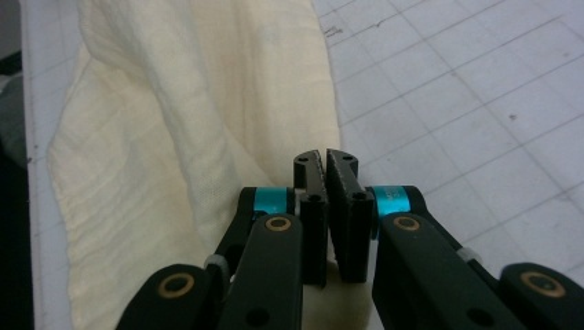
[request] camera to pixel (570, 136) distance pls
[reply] 10.4 cm
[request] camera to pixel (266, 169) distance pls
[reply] 10.6 cm
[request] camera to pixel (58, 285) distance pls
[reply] 11.9 cm
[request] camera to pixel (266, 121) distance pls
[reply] 11.5 cm
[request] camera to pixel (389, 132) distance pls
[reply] 11.7 cm
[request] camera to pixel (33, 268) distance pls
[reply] 12.4 cm
